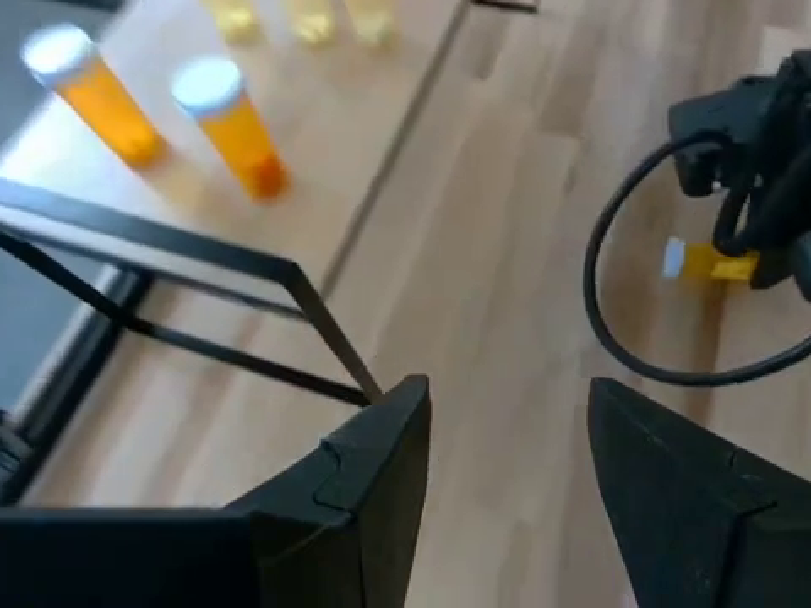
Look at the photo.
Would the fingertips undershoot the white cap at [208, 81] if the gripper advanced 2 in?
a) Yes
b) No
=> a) Yes
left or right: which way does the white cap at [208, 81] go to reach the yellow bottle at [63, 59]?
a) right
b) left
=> b) left
